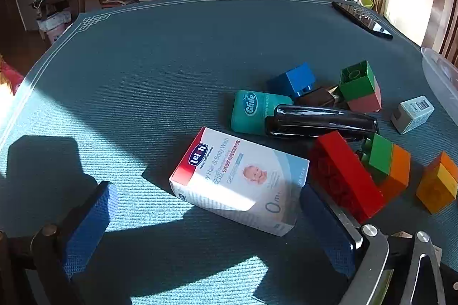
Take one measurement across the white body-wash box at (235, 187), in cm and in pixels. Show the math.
True size ≈ 4.9 cm
Edges: (226, 218), (251, 142)
Apparent size = √((251 - 226)² + (218 - 142)²) = 80 px
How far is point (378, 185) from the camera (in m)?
0.113
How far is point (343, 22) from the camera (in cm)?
33.8
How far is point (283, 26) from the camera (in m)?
0.310
